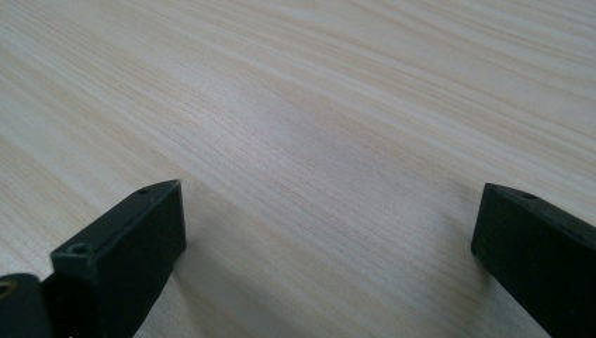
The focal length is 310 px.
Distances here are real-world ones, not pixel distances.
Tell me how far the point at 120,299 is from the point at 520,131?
141mm

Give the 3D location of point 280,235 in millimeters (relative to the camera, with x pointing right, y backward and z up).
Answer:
(-6, -100, -22)

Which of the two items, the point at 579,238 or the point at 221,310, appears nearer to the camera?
the point at 579,238

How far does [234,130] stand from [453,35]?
11.2cm

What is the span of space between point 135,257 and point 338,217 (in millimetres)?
62

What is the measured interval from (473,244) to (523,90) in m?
0.076

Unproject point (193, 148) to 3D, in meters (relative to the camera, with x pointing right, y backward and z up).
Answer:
(-0.039, -0.115, 0.008)

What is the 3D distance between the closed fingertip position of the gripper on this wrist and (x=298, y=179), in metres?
0.009

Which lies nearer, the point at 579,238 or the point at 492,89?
the point at 579,238

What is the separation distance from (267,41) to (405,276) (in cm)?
11.4

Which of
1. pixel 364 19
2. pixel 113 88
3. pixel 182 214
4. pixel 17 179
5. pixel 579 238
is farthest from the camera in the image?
pixel 364 19

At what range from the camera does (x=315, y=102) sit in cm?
12.5

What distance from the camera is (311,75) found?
0.433 ft

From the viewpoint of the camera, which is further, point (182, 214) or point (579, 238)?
point (182, 214)

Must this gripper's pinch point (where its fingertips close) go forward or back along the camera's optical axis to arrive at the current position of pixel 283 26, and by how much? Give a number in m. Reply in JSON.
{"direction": "forward", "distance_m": 0.034}

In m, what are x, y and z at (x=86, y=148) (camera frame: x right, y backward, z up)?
(-0.080, -0.115, 0.008)

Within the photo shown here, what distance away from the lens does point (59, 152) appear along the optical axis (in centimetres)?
11.4

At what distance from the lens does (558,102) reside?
0.125m

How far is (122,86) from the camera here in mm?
129

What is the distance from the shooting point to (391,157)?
113 millimetres

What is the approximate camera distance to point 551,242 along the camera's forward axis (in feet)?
0.198

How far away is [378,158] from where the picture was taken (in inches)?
4.45

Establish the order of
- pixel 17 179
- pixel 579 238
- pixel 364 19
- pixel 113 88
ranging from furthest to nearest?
pixel 364 19 > pixel 113 88 > pixel 17 179 > pixel 579 238

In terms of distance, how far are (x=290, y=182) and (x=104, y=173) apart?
0.221ft

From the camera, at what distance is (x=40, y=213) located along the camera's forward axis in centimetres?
10.3

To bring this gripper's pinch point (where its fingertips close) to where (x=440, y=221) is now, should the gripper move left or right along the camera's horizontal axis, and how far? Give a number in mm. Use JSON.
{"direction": "right", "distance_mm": 39}

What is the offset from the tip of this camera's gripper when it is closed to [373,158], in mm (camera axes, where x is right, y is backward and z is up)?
(19, -1, 10)
